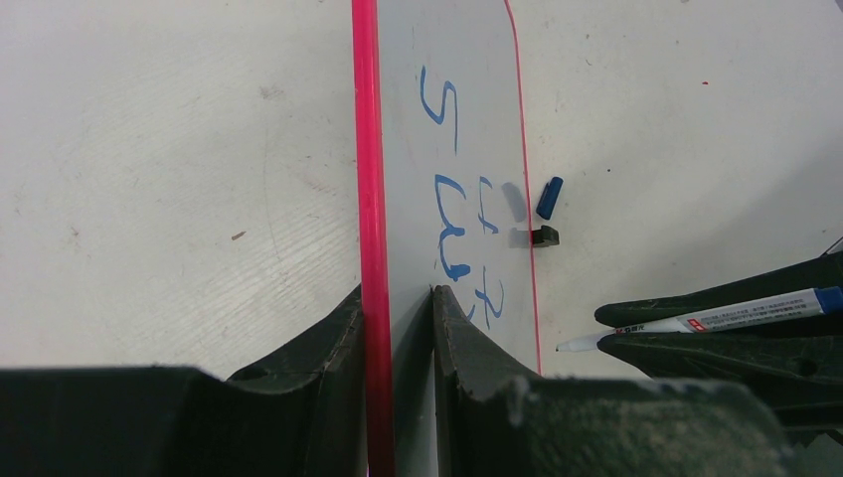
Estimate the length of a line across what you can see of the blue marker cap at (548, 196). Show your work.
Physical size: about 4.1 cm
Edges: (541, 216), (556, 177)
Size in pixels = sqrt((556 - 541)^2 + (216 - 177)^2) = 42 px
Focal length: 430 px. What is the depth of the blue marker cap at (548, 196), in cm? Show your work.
Distance = focal length * physical size / size in pixels = 430 * 4.1 / 42 = 42.0 cm
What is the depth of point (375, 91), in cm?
12.5
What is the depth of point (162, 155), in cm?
35.7
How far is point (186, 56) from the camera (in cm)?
36.9
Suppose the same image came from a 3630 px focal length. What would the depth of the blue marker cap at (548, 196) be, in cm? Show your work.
Distance = focal length * physical size / size in pixels = 3630 * 4.1 / 42 = 354.4 cm
